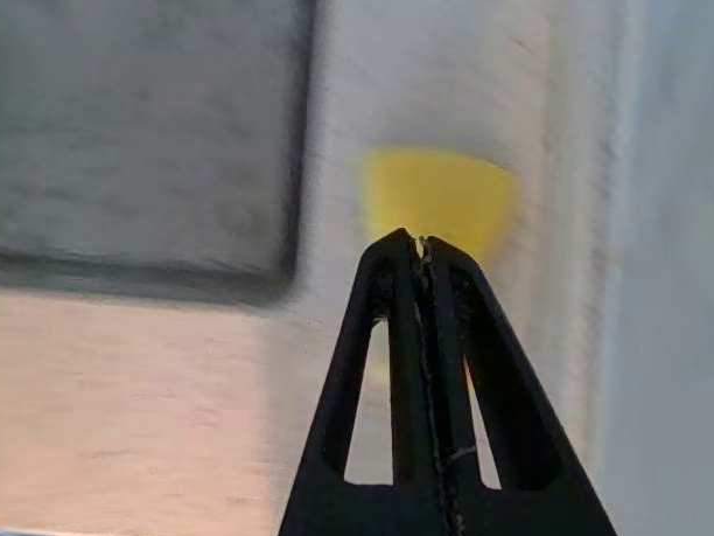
Query: depth of the sponge at (441,199)
Result: approximately 31.8 centimeters
Query: What's the distance to the spot at pixel (97,424) from the camera position?
Result: approximately 31.6 centimeters
Query: Give me the depth of the spot at pixel (16,450).
Result: approximately 31.3 centimeters
